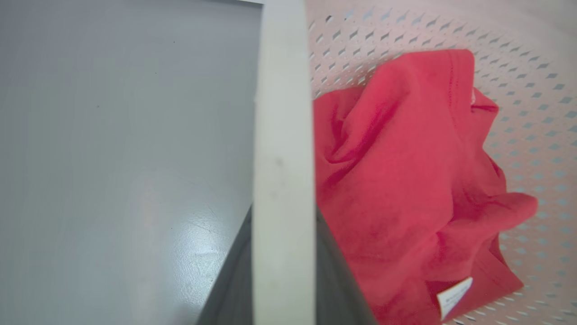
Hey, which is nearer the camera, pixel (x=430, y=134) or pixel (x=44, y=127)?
Pixel (x=430, y=134)
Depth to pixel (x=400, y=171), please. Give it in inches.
5.1 inches
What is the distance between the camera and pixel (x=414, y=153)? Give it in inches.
5.1 inches
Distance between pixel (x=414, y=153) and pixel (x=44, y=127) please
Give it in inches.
10.7 inches
